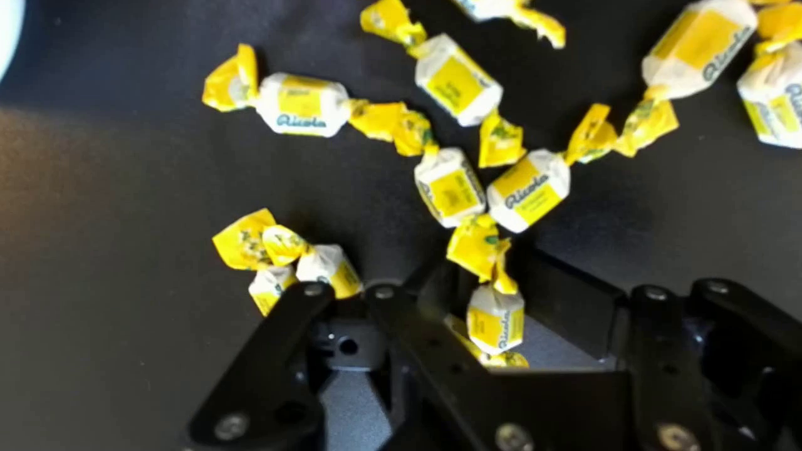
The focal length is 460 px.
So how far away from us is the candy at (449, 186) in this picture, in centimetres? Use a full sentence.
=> The candy at (449, 186) appears at a camera distance of 13.5 cm.
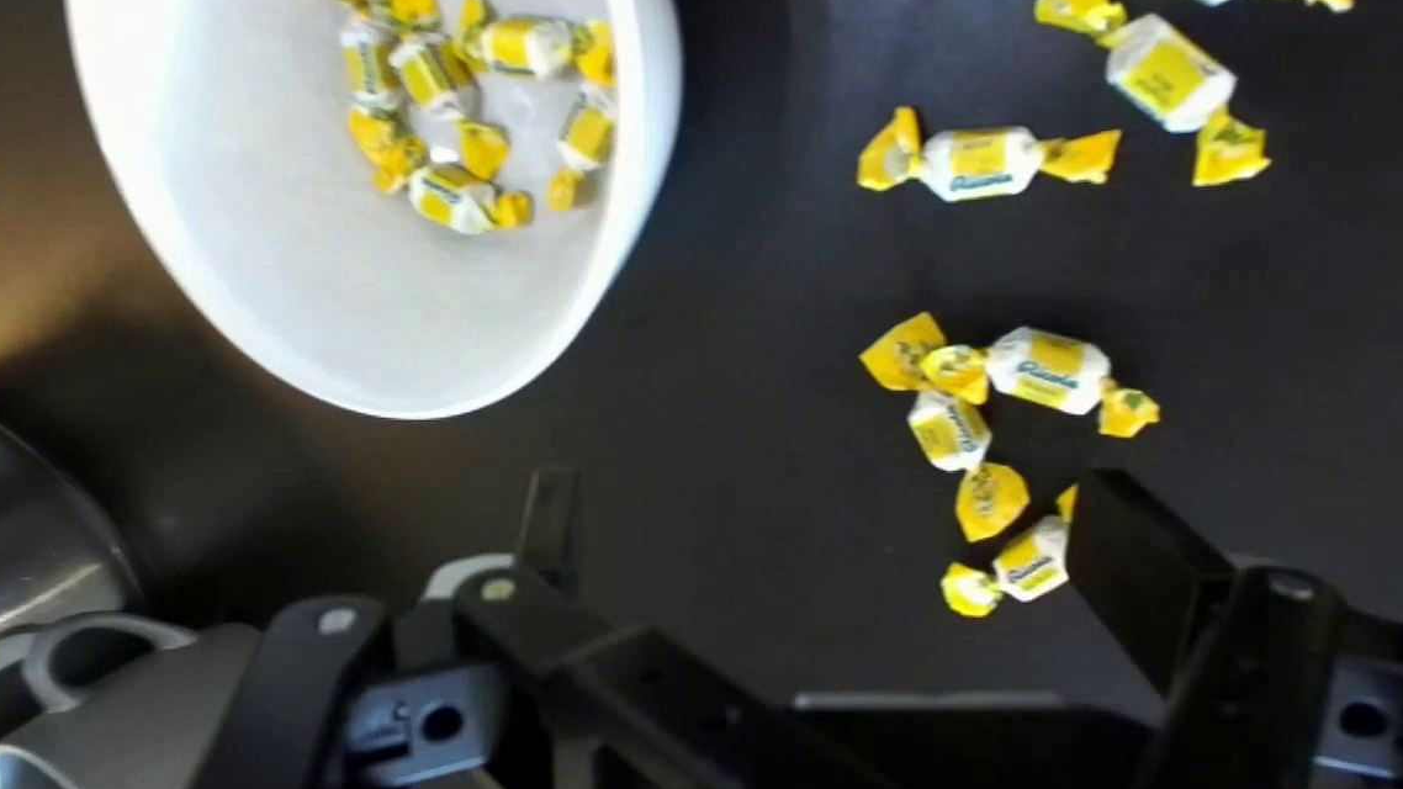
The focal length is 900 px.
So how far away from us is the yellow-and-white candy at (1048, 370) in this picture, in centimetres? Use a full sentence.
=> The yellow-and-white candy at (1048, 370) appears at a camera distance of 22.3 cm.
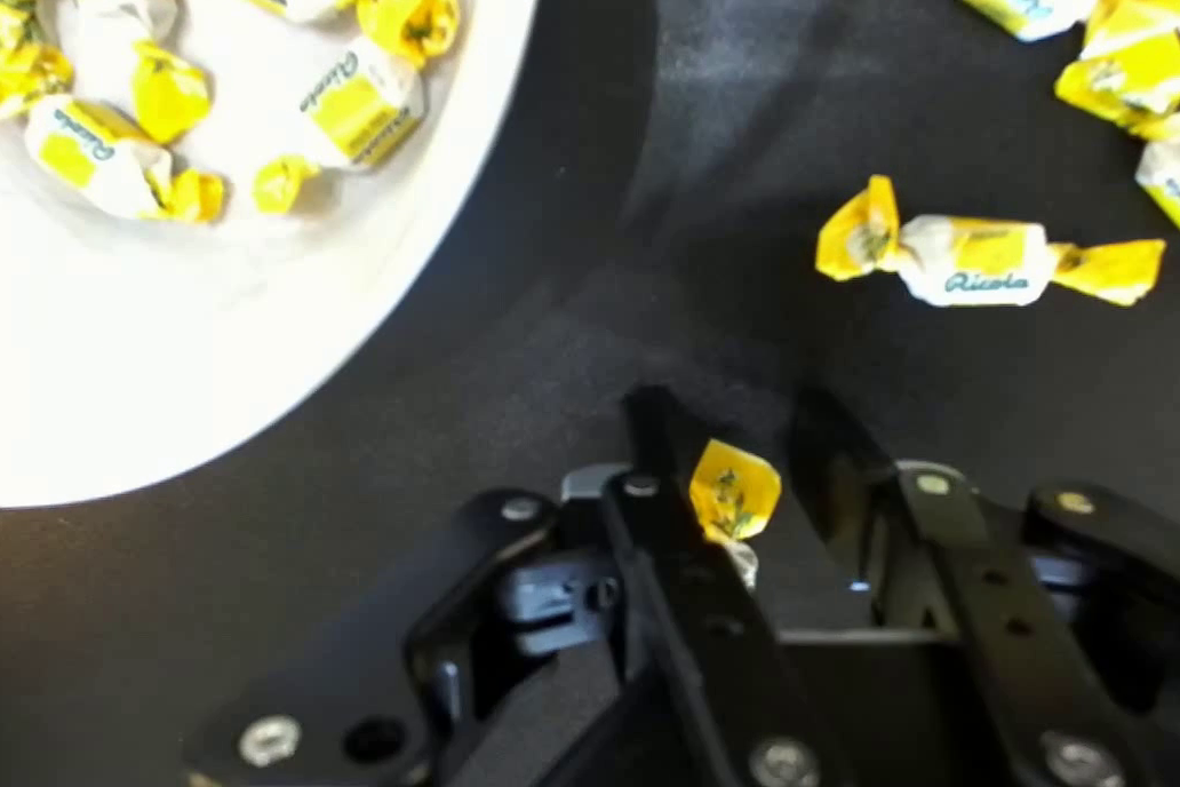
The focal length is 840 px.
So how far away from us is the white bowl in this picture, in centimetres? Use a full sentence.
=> The white bowl appears at a camera distance of 14.8 cm.
